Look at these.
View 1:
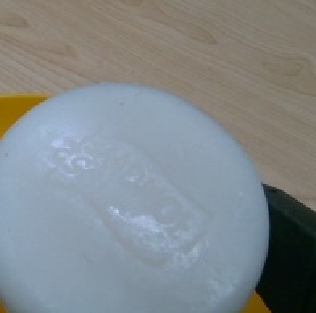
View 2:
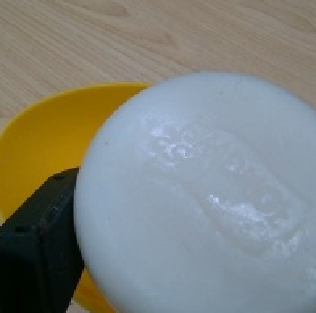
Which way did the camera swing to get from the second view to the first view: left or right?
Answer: Right.
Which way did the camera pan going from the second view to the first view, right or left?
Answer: Right.
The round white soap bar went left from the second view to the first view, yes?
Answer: Yes.
